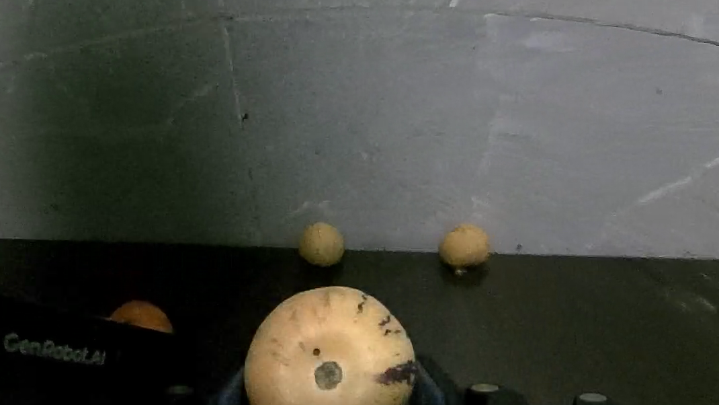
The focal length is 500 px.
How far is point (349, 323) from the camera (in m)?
0.123
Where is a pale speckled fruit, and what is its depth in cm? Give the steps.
Pixel: (320, 243)
Endpoints: (301, 237), (343, 251)
Size in pixels = sqrt((343 - 301)**2 + (251 - 237)**2) = 44 px
Actual size ~ 2.6 cm
Depth = focal length * actual size / size in pixels = 500 * 2.6 / 44 = 29.5 cm
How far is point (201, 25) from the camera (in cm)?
22.8
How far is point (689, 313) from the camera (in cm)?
23.8
